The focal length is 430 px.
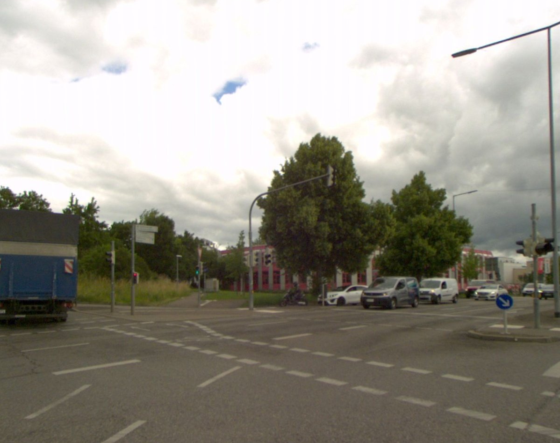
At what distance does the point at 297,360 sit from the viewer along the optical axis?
27.9ft

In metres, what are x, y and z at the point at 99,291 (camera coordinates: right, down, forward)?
(-13.31, 5.17, 30.69)

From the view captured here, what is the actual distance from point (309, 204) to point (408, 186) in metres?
17.6

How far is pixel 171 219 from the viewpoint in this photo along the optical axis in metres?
55.6

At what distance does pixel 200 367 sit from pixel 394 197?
3852cm

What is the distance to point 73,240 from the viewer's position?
1377 cm

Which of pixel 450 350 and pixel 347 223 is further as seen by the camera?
pixel 347 223

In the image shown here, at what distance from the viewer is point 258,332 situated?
1315 cm

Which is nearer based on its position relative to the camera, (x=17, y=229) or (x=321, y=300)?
(x=17, y=229)

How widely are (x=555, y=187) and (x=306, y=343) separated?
471 inches

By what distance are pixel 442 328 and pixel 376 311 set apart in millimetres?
7816

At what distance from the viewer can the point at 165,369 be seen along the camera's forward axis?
7597 millimetres

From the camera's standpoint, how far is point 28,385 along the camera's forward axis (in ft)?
21.2

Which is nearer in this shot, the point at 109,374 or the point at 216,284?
the point at 109,374

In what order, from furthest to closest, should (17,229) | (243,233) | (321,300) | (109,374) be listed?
(243,233) → (321,300) → (17,229) → (109,374)

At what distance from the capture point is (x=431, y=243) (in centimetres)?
4094

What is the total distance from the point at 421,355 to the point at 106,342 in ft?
26.5

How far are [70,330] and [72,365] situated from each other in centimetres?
640

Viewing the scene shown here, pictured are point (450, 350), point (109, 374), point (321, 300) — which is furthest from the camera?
point (321, 300)

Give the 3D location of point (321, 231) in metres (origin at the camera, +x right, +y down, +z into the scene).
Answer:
(2.83, 0.74, 29.69)

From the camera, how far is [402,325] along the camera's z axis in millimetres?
15462

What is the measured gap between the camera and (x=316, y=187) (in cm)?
3055

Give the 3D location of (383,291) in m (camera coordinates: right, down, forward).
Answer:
(5.55, 3.77, 22.60)
